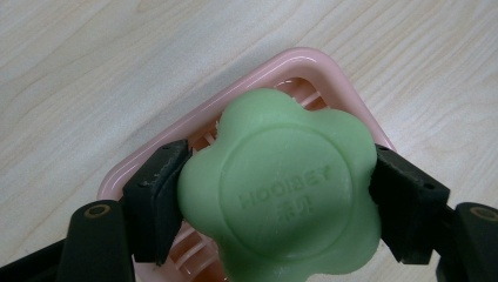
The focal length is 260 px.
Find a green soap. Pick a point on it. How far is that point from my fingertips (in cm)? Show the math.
Where the fingertips would meet: at (270, 158), depth ≈ 11.4 cm
Green soap: at (274, 196), depth ≈ 7.2 cm
Ahead = object depth - fingertip depth = 7.2 - 11.4 = -4.2 cm
Right of the fingertips ≈ -0.2 cm
Down from the fingertips ≈ 0.8 cm
Distance = sqrt(ahead^2 + right^2 + down^2) = sqrt((-4.2)^2 + (-0.2)^2 + 0.8^2) = 4.3 cm
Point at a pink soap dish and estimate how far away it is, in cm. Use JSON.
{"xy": [301, 73], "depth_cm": 12.4}
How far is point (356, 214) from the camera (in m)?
0.074
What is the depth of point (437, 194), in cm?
6.5
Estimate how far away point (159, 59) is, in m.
0.137
